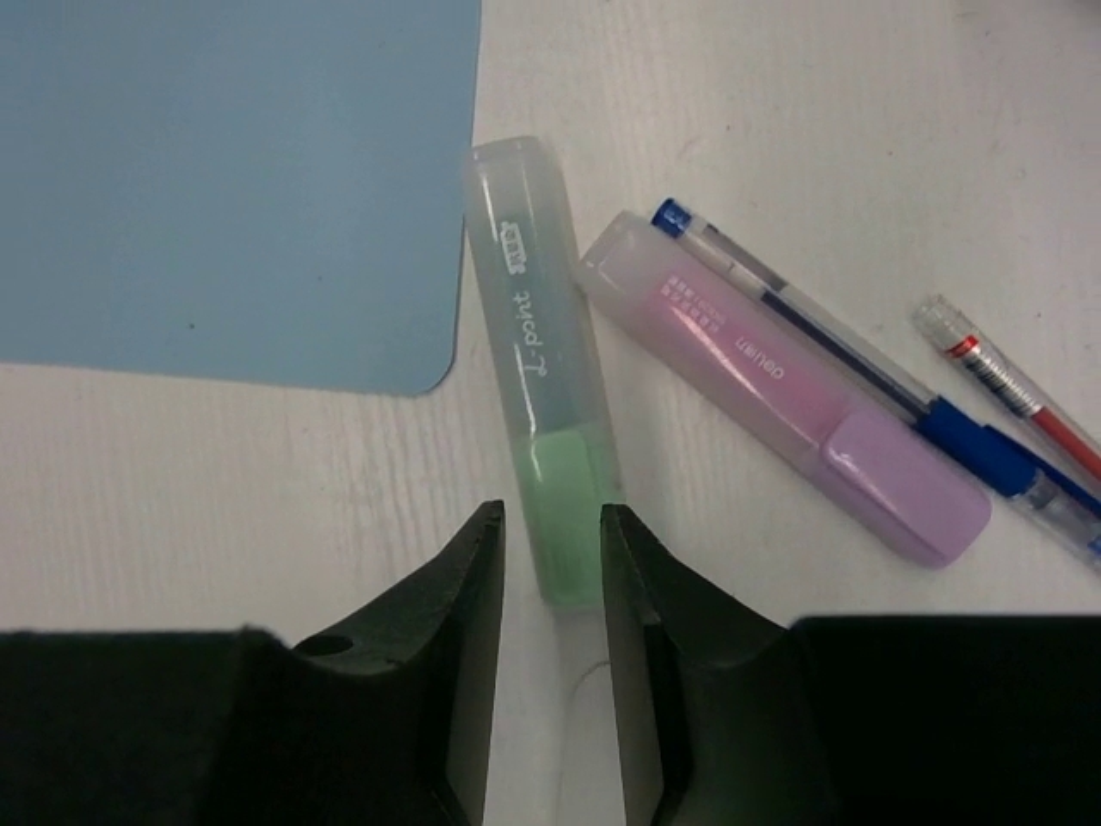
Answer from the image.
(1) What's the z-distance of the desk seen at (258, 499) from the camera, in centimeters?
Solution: Roughly 18.5 cm from the viewpoint.
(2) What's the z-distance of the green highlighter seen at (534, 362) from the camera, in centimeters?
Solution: Roughly 16.6 cm from the viewpoint.
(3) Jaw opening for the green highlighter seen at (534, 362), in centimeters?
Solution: 2.6 cm or so.
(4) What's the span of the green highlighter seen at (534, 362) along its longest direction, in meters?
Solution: Around 0.119 m, longest side.
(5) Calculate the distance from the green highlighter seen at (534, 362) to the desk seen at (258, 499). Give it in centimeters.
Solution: My estimate is 8.7 cm.
